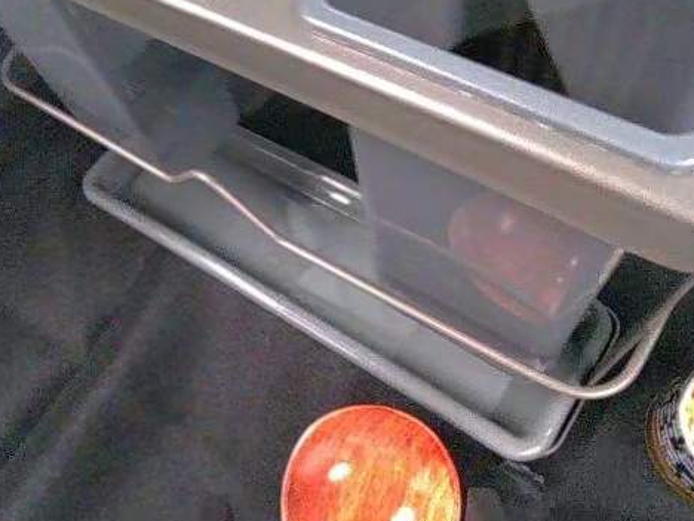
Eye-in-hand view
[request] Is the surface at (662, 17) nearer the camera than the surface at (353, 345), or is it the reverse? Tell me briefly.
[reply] The surface at (662, 17), it seems.
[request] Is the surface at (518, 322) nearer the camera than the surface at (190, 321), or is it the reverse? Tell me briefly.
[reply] The surface at (518, 322), it seems.
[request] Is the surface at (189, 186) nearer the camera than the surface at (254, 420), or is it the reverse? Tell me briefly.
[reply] The surface at (254, 420), it seems.
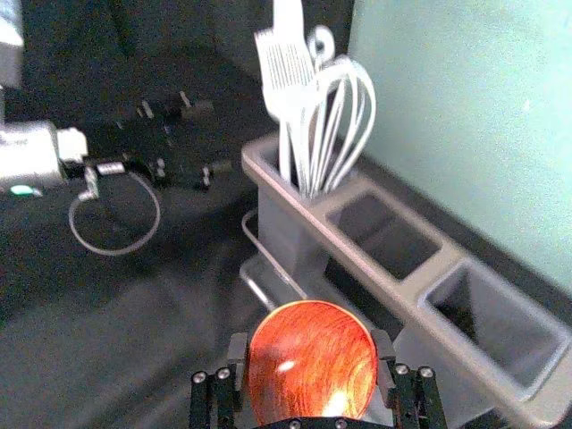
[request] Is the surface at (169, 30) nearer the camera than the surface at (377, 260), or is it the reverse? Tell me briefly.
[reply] The surface at (377, 260), it seems.
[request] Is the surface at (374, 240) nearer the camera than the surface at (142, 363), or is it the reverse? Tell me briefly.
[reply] The surface at (374, 240), it seems.
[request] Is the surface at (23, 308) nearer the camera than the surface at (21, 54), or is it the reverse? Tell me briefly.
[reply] The surface at (21, 54), it seems.
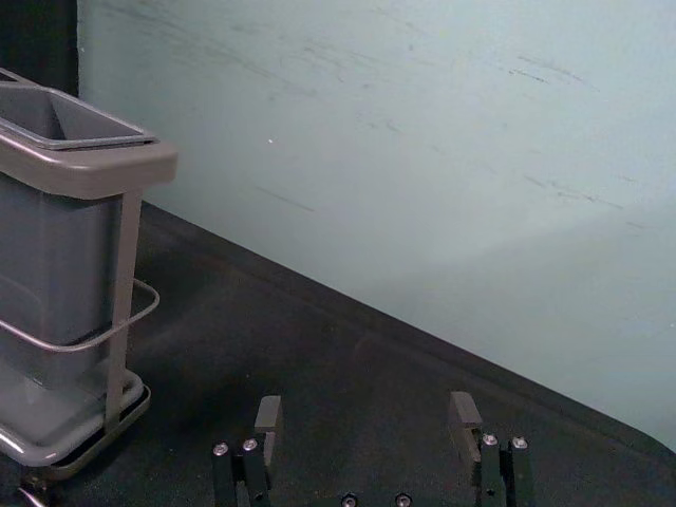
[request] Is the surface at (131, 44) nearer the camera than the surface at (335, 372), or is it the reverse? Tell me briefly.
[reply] The surface at (335, 372), it seems.
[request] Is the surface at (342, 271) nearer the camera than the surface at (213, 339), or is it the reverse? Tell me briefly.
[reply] The surface at (213, 339), it seems.
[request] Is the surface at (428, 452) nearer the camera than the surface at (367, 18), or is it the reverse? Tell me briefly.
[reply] The surface at (428, 452), it seems.
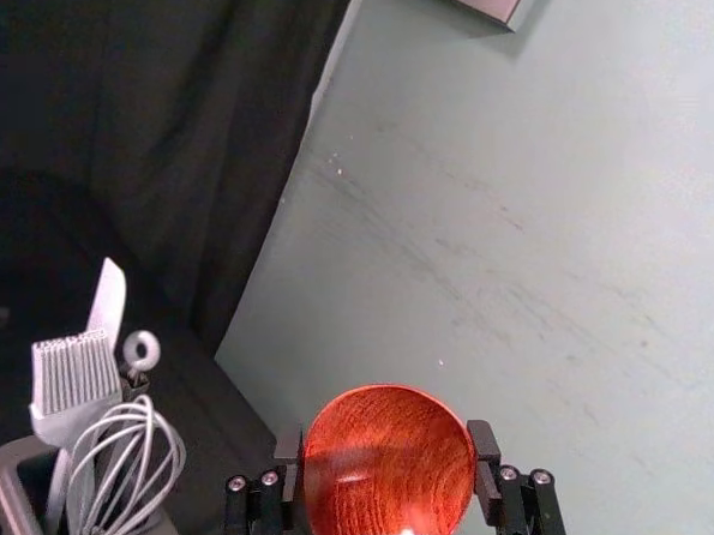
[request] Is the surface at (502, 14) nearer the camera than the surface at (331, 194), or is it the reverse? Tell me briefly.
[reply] The surface at (502, 14), it seems.
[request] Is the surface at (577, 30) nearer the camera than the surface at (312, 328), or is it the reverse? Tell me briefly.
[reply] The surface at (577, 30), it seems.
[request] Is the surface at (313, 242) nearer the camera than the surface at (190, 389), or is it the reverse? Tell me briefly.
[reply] The surface at (190, 389), it seems.
